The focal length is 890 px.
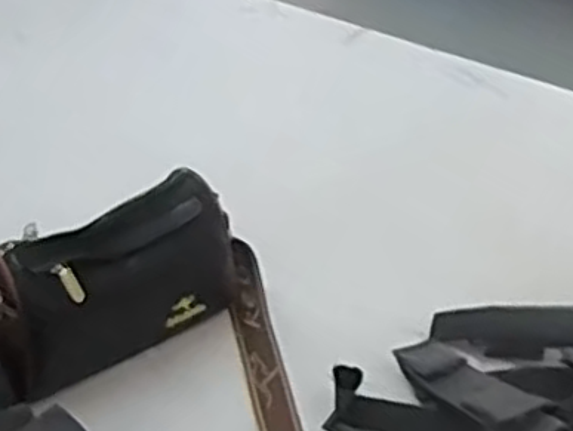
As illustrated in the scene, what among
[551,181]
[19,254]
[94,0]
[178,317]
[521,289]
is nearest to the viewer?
[19,254]

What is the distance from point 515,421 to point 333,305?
372mm

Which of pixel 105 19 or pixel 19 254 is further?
pixel 105 19

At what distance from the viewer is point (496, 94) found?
1.358 meters

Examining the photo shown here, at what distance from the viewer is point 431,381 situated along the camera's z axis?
30.67 inches

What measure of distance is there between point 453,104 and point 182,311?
0.653 m

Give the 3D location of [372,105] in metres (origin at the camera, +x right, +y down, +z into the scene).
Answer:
(0.126, -0.164, 1.350)

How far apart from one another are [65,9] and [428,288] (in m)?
0.914

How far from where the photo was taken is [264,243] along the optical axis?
110.6 cm

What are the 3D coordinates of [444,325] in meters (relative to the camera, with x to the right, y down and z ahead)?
(0.151, 0.105, 0.890)

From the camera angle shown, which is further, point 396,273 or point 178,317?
point 396,273

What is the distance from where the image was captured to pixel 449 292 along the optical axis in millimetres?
1081

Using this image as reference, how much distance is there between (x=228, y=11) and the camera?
1636mm

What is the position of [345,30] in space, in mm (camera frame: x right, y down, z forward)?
(95, -304, 1473)

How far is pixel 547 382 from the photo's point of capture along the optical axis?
2.689 feet

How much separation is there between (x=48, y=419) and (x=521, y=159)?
80.4 centimetres

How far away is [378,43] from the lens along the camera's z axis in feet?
4.729

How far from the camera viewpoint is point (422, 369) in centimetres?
78.8

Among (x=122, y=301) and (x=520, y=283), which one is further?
(x=520, y=283)

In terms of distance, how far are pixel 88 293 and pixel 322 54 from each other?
0.815 meters

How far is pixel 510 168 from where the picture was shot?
1.247 m

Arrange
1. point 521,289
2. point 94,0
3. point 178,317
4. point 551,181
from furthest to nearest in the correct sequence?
point 94,0, point 551,181, point 521,289, point 178,317
